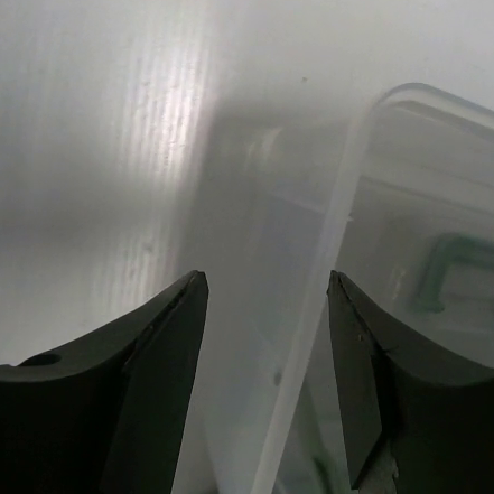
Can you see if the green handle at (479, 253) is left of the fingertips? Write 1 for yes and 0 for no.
0
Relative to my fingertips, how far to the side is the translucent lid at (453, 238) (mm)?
128 millimetres to the right
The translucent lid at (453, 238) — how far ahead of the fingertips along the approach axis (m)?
0.117 metres
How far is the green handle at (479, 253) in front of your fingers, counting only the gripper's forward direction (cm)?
11.8 centimetres
